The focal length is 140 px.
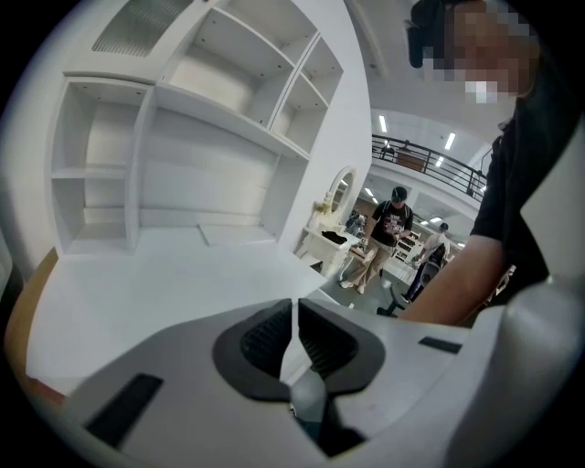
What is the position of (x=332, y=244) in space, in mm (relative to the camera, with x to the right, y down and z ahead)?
(367, 104, 1262)

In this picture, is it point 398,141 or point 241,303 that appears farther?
point 398,141

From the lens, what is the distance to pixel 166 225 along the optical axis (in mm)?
513

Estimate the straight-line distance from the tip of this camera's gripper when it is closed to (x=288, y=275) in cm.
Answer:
47.8

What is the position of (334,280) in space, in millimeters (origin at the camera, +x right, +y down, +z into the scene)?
(691, 790, 2206)

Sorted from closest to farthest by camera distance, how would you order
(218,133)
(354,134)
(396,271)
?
(218,133) → (354,134) → (396,271)

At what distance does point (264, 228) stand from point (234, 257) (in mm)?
395

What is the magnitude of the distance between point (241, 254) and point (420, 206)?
18.686 feet

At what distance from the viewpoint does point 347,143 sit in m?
1.28

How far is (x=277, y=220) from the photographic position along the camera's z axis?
83.5cm

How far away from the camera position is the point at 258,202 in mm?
867

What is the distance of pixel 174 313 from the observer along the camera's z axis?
0.24 metres

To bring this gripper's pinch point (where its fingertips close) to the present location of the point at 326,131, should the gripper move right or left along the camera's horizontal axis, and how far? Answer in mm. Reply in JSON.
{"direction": "right", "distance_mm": 273}

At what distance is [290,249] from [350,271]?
1.47 meters

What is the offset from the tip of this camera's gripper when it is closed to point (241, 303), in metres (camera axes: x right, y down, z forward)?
(-0.156, 0.148, 0.250)

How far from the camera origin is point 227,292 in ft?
1.21

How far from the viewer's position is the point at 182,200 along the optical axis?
53.8 cm

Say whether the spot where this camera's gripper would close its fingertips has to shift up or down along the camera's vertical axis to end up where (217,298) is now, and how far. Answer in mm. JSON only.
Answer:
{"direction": "down", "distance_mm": 130}

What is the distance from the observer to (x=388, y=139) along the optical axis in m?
3.34

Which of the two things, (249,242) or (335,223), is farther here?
(335,223)

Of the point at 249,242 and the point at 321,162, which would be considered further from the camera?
the point at 321,162

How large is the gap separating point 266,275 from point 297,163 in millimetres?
608

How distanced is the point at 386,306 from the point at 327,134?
2.76 metres

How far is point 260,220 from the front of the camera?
927mm

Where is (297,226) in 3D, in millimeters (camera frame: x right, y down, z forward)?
(44, -72, 1359)

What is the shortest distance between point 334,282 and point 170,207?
2246 mm

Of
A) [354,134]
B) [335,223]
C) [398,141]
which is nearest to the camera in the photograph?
[354,134]
